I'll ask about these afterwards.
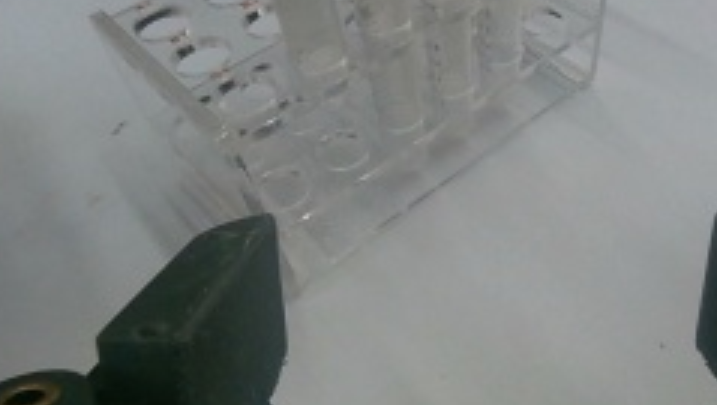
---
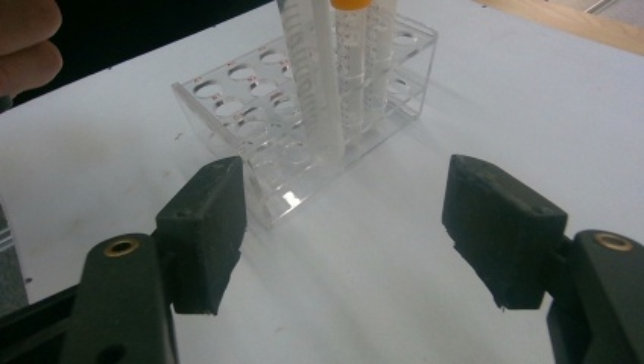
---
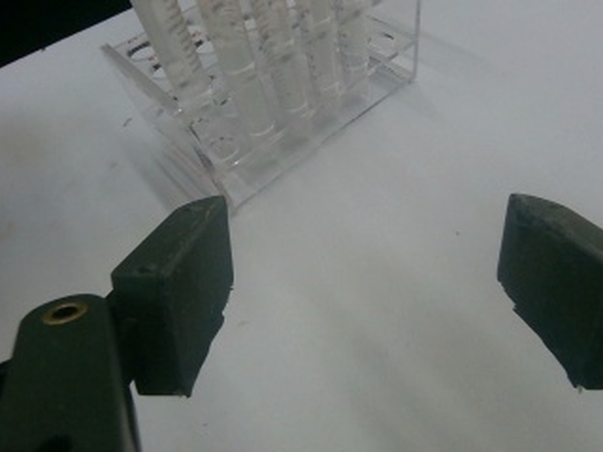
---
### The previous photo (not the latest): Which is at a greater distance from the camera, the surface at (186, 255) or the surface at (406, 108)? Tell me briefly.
The surface at (406, 108) is more distant.

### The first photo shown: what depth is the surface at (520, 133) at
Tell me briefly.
Maybe 25.5 cm.

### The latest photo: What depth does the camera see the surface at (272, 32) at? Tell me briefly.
19.9 cm.

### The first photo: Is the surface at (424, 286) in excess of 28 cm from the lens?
No

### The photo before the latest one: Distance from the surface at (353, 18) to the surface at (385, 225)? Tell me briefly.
Roughly 12.1 cm.

